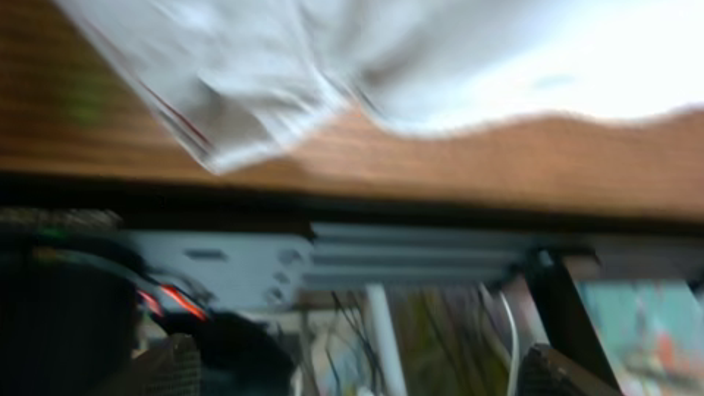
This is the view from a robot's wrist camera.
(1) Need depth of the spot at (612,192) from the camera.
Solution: 0.260 m.
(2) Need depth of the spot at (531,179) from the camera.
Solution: 0.238 m.
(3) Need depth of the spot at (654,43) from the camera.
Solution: 0.174 m.
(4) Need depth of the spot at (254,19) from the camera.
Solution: 0.146 m.
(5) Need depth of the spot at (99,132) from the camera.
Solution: 0.173 m.
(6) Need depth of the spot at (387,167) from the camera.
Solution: 0.215 m.
